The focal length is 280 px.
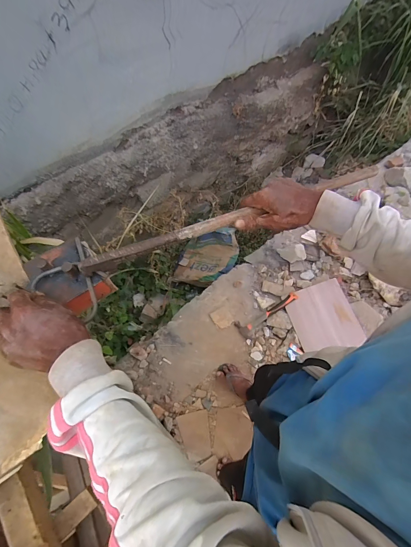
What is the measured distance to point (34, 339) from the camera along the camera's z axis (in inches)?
13.28

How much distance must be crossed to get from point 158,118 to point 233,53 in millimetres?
486

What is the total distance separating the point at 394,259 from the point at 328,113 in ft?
7.75

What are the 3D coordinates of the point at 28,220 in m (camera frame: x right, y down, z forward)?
(-0.778, -0.235, 1.251)

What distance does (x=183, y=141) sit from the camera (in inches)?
60.61

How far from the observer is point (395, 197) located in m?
1.67

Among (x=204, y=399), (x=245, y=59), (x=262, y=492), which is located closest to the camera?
(x=262, y=492)

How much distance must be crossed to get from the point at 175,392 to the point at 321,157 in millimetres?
2255

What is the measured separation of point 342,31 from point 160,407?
2501mm

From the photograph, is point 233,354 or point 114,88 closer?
point 114,88

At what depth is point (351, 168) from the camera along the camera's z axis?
2.48m

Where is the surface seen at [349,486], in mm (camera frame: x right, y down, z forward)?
(87, 129, 173)

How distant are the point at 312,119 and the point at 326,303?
1.61 metres

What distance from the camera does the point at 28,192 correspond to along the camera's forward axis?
123.3 centimetres

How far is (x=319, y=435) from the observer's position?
241 mm

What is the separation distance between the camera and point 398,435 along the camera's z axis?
0.17 m

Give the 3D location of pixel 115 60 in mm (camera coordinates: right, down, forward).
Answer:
(-339, -803, 1070)

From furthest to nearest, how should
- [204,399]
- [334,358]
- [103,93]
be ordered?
[204,399]
[103,93]
[334,358]

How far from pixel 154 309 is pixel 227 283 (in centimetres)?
55.0

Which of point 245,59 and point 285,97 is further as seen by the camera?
point 285,97

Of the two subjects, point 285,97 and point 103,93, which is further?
point 285,97

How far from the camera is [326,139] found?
2441 millimetres

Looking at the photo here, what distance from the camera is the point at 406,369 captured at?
7.95 inches
